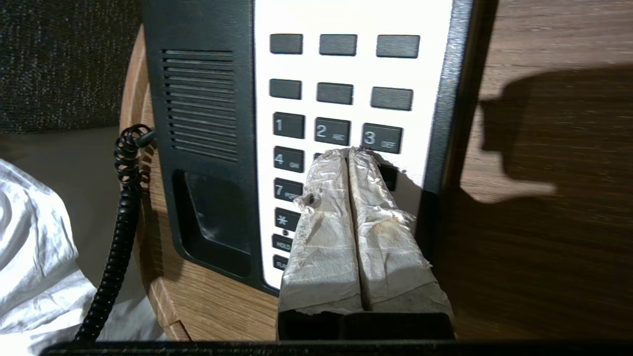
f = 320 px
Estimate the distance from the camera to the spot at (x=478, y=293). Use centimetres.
15
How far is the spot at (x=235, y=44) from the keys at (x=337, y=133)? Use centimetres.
6
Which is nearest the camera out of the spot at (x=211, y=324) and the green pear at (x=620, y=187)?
not in this picture
